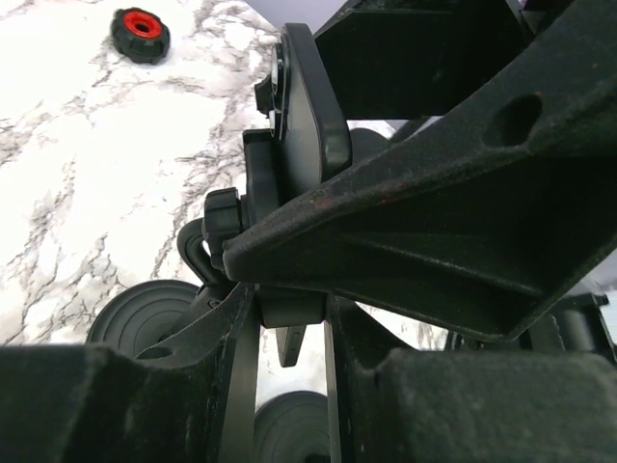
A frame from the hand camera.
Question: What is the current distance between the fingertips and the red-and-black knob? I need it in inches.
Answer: About 14.5 inches.

